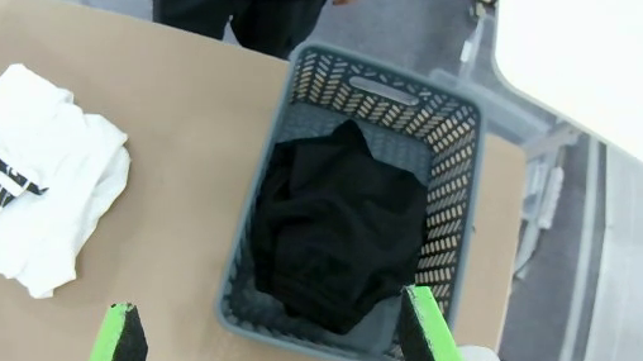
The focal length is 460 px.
Operator: Give your best guess for how wide the black cloth near (338, 218) is.
Robot: 0.161 metres
Operator: Give me the depth of the black cloth near (338, 218).
Robot: 0.405 metres
